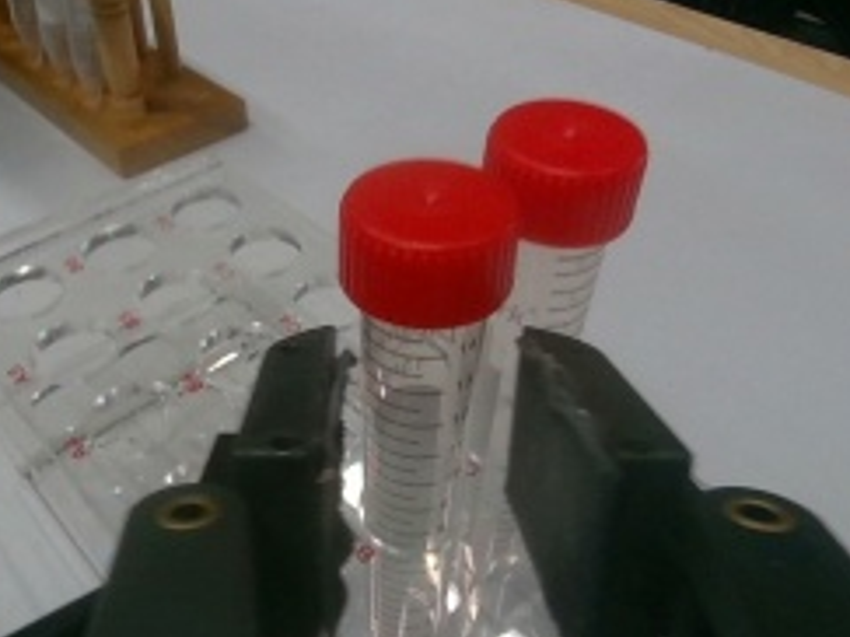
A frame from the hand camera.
The red cap @ (428, 222) measures 0.8 inches across.
